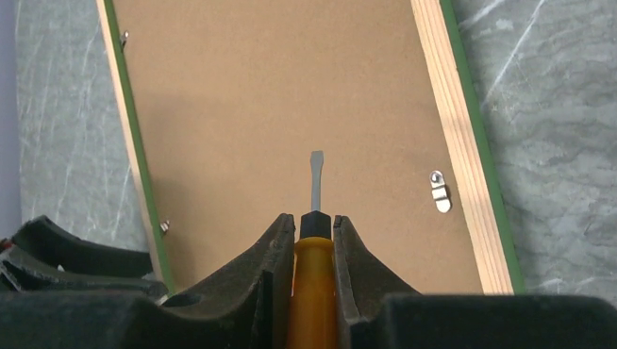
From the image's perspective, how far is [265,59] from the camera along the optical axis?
300mm

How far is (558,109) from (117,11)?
16.39 inches

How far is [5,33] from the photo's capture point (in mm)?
642

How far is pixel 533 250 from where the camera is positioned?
20.8cm

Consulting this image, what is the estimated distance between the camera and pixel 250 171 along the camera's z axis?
1.059 feet

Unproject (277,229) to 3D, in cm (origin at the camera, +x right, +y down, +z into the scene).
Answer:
(-0.9, 1.7, 12.4)

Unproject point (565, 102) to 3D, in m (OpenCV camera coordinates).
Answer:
(0.125, -0.035, 0.192)

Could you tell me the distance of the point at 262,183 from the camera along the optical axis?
315 millimetres

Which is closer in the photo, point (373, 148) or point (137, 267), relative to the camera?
point (373, 148)

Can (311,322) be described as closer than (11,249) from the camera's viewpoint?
Yes

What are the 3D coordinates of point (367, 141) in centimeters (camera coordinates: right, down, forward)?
(3.7, -2.0, 25.4)

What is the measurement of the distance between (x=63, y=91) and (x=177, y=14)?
28.0cm

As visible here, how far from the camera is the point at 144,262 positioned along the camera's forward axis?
426mm

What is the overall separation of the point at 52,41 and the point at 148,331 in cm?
63.9

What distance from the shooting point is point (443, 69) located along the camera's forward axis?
0.21 m

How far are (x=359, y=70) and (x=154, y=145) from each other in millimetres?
241

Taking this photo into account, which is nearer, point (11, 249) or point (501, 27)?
point (501, 27)

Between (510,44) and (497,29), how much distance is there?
1.1 cm

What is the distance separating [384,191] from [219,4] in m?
0.20

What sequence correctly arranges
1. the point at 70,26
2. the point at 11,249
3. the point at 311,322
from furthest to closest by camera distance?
the point at 70,26
the point at 11,249
the point at 311,322

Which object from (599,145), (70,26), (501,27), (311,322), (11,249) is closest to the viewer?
(311,322)

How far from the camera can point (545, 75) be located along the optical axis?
19.6cm

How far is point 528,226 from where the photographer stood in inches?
8.21
